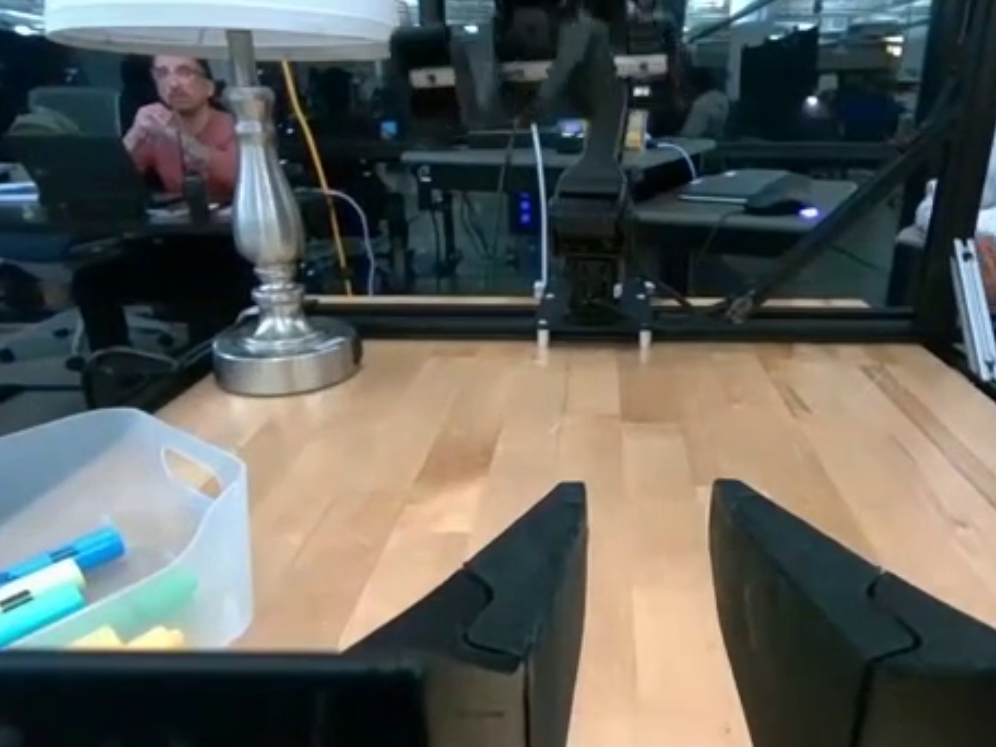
- What's the left-right and up-down distance between where the gripper is pointing and the blue marker at pixel (95, 549), in meters?
= left 0.275, down 0.151
- Advance the TCP 0.4 m along its approach direction: would it remain short of the blue marker at pixel (95, 549)? (yes/no)
= No
